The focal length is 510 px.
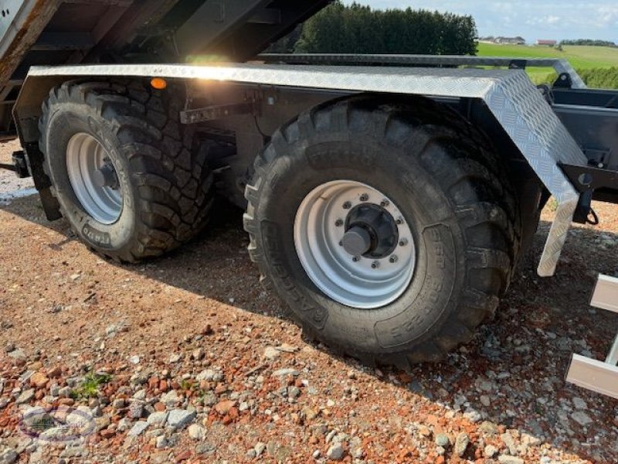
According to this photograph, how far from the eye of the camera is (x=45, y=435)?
7.81 feet

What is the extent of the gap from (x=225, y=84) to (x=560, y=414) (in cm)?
282

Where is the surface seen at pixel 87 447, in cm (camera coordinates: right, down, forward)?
(-100, 97, 231)

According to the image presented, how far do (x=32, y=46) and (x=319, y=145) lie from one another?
8.63 ft

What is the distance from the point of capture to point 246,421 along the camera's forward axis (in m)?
2.42

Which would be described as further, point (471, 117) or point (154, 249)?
point (154, 249)

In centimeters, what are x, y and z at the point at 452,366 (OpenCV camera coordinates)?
(77, 72, 274)

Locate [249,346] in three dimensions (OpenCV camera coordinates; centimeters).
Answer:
(-34, 66, 295)

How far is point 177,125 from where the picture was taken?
3701mm

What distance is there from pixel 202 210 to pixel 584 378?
8.98 ft

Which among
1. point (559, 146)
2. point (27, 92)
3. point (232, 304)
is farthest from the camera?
point (27, 92)

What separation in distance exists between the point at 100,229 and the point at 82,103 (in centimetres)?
98

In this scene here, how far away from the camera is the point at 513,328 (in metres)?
3.05

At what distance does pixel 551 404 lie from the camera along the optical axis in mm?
2480

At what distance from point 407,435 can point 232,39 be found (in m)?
3.72

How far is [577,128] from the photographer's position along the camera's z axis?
103 inches

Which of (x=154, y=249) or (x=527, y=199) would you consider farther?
(x=154, y=249)

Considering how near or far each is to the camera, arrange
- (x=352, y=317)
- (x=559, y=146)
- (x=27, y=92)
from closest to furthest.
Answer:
(x=559, y=146)
(x=352, y=317)
(x=27, y=92)

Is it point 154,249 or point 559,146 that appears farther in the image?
point 154,249

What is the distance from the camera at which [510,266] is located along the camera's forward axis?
241cm

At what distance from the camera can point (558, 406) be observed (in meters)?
2.47

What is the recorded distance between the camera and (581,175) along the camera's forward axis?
6.87 feet

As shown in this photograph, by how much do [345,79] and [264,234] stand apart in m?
0.97
